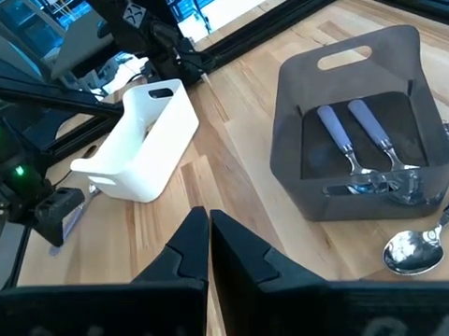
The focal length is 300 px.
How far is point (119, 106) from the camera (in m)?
0.648
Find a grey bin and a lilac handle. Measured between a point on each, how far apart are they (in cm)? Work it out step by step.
Grey bin: pixel (383, 80), depth ≈ 36.1 cm
Lilac handle: pixel (325, 112), depth ≈ 38.6 cm
Offset in the image plane ≈ 6.8 cm
Depth offset = 38.6 − 36.1 = 2.5 cm
Total distance = √(offset in the image plane² + depth offset²) = √(6.8² + 2.5²) = 7.2 cm
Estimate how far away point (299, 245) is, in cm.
30.5
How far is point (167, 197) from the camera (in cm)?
44.5
